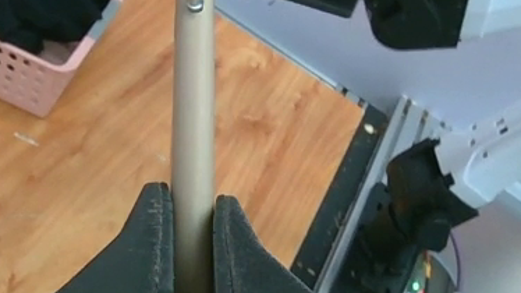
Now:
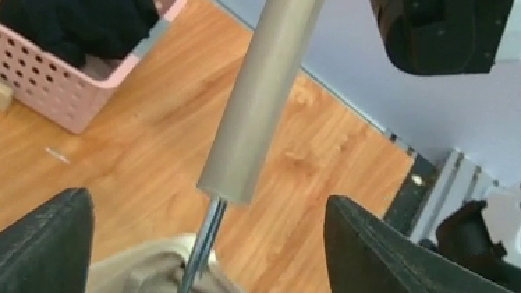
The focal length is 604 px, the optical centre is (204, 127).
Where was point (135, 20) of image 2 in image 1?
[87, 3]
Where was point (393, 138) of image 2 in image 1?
[344, 92]
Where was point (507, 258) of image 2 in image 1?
[453, 188]
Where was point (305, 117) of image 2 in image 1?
[259, 80]
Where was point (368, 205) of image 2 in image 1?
[324, 157]
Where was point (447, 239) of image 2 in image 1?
[395, 175]
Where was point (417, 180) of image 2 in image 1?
[369, 129]
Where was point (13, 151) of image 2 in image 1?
out of view
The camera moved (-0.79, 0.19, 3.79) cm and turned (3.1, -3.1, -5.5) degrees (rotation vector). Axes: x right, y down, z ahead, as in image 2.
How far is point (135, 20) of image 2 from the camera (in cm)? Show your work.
Match in image 1: (87, 3)
Lens distortion: small
Without the rotation = (87, 3) rotated by (-3.1, 3.1, 5.5) degrees = (132, 29)
Disparity in y = 29 − 20 = 9 px, too small to triangulate
Depth by eye ≈ 61.0 cm
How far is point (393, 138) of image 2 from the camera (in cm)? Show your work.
Match in image 1: (344, 92)
Lens distortion: small
Without the rotation = (344, 92) rotated by (-3.1, 3.1, 5.5) degrees = (380, 140)
Disparity in x = 380 − 393 = -13 px
Pixels from centre = 380 − 204 = 176 px
Depth = (focal length × move right − pixels from centre × move ahead) ÷ disparity = (604 × (-0.79) − 176 × 3.79) ÷ (-13) = (-477.16 − 667.04) ÷ (-13) = -1144.2 ÷ (-13) = 88.0 cm
